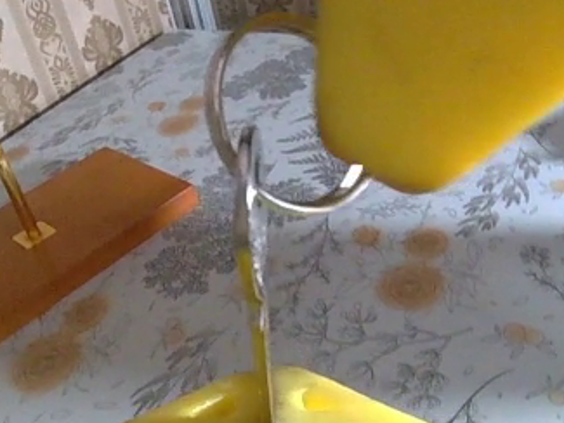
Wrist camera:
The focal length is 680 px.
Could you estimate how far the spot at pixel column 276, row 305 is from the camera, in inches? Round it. ~16 in
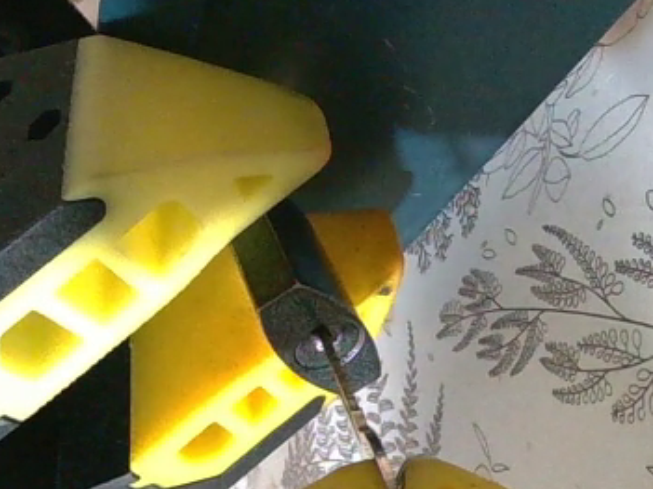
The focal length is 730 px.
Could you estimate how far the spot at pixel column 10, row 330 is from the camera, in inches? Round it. ~4 in
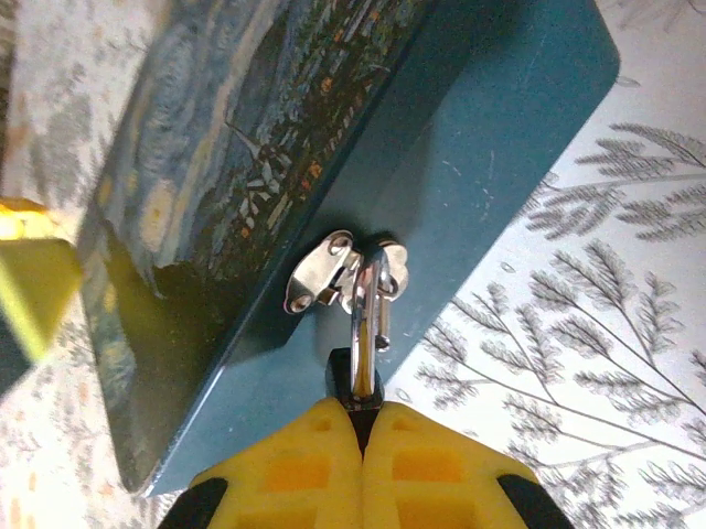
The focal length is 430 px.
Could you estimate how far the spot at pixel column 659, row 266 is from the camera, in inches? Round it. ~5 in
